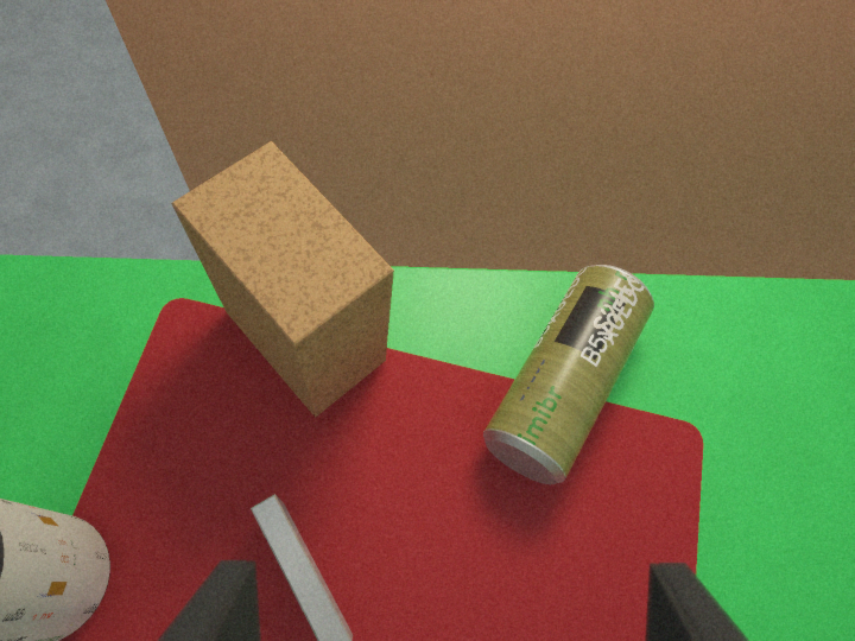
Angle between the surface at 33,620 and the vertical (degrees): 0
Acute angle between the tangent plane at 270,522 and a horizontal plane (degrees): 0
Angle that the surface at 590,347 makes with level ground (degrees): 1
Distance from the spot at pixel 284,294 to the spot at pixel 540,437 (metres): 0.160
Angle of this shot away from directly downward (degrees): 23
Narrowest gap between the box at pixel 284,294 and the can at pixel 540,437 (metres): 0.076
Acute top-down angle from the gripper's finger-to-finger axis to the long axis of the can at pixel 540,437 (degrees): 59
